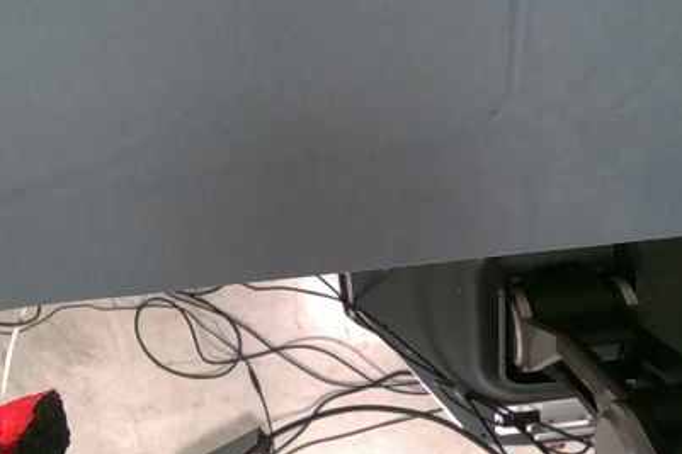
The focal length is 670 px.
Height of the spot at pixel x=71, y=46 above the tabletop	0.00 m
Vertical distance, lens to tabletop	0.27 m
